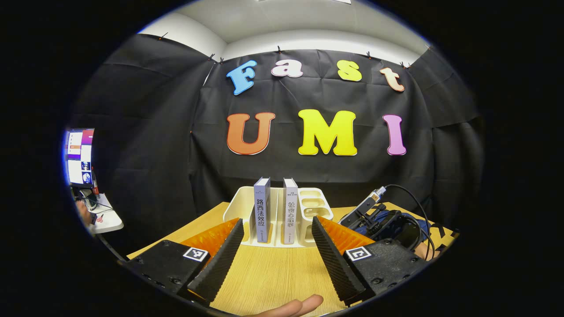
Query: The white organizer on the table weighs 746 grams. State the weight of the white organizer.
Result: The white organizer weighs 746 grams.
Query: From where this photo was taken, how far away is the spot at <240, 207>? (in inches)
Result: 20
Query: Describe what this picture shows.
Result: A fisheye view shows two gripper jaws over a wooden table with a white organizer, two upright book-like items and a tangle of dark cables, in front of a black backdrop with colorful letters.
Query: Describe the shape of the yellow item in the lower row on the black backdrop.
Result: It is shaped like a capital letter M.
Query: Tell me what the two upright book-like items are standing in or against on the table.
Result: They are standing at a white plastic organizer on the table.
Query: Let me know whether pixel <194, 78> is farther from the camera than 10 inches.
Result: yes
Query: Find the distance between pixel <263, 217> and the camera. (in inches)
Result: 14
